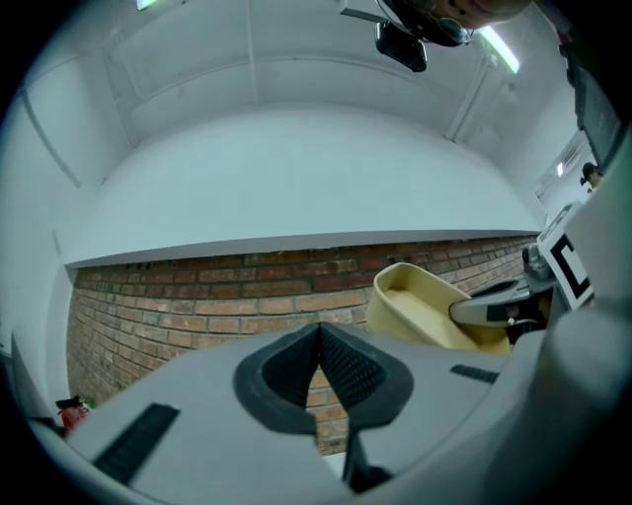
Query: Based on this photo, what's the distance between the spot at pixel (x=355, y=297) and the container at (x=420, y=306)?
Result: 304 mm
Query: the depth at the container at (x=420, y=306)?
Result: 173 mm
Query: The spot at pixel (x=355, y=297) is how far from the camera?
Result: 468 mm
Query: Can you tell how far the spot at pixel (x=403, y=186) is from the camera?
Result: 538 mm
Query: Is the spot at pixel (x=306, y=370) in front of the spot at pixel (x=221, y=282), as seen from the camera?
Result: yes
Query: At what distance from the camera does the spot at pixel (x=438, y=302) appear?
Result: 160 mm
